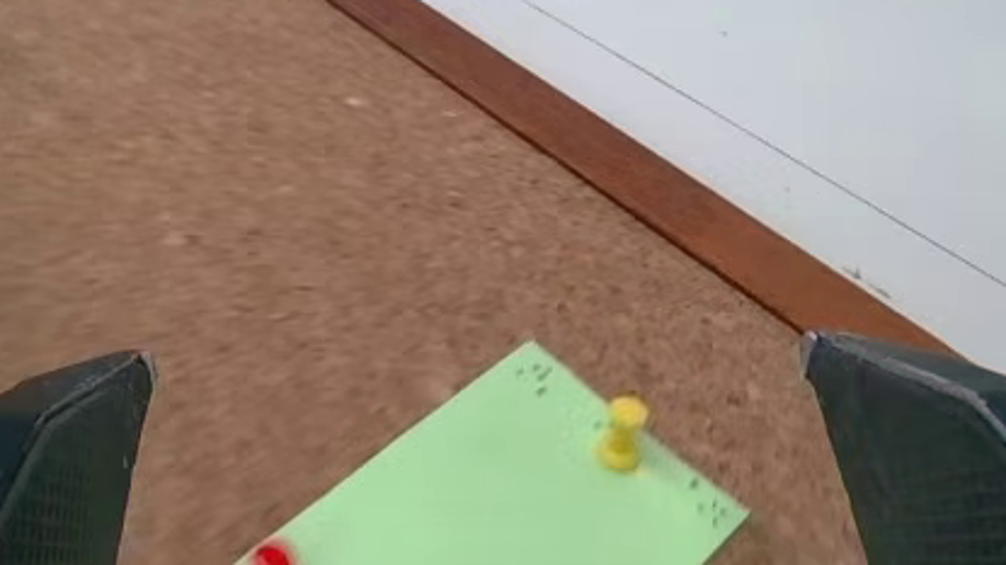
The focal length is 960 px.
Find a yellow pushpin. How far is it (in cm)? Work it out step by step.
Position in the image: (626, 413)
Edges: (615, 468), (634, 398)
Size in the image = sqrt((634 - 615)^2 + (468 - 398)^2) = 73 px
Real size: about 1.3 cm
Depth = focal length * real size / size in the image = 960 * 1.3 / 73 = 17.1 cm
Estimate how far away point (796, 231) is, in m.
0.231
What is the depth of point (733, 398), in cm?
17.9
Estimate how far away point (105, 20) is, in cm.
25.4
